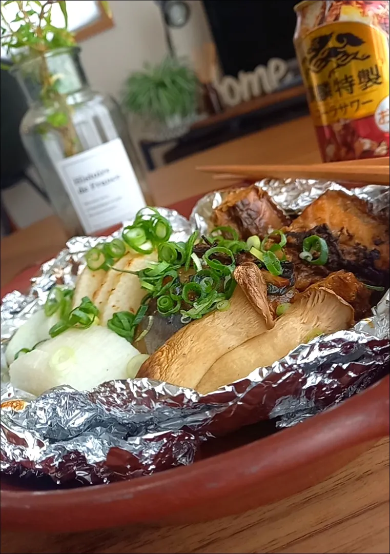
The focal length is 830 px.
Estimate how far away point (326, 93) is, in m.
0.52
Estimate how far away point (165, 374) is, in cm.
40.6
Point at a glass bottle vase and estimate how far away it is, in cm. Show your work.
Location: (79, 145)
Endpoints: (41, 56), (112, 225)
Size in the image = sqrt((112 - 41)^2 + (225 - 56)^2) = 183 px
Actual size: about 13.5 cm
Distance = focal length * actual size / size in the image = 830 * 13.5 / 183 = 61.2 cm
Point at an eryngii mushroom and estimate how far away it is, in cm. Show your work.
Location: (281, 337)
Endpoints: (196, 388), (344, 300)
Size in the image = sqrt((344 - 196)^2 + (388 - 300)^2) = 172 px
Actual size: about 8.4 cm
Distance = focal length * actual size / size in the image = 830 * 8.4 / 172 = 40.5 cm
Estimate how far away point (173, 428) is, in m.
0.40
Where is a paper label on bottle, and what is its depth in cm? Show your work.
Location: (102, 186)
Endpoints: (89, 151), (116, 223)
Size in the image = sqrt((116 - 89)^2 + (223 - 151)^2) = 77 px
Actual size: about 5.6 cm
Distance = focal length * actual size / size in the image = 830 * 5.6 / 77 = 60.4 cm
